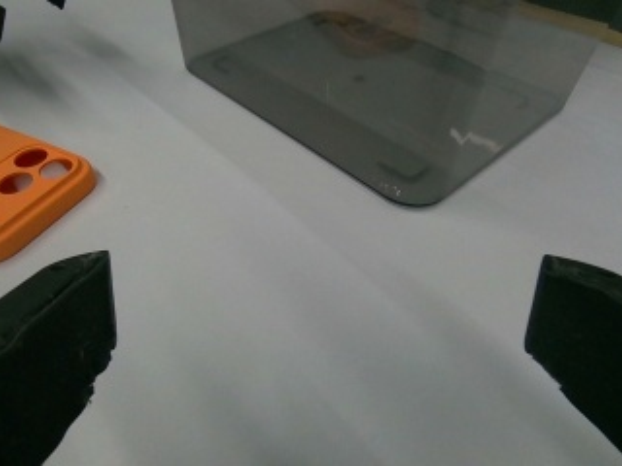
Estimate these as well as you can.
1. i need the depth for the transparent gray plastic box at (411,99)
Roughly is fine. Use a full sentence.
From the lens, the transparent gray plastic box at (411,99) is about 178 mm away.
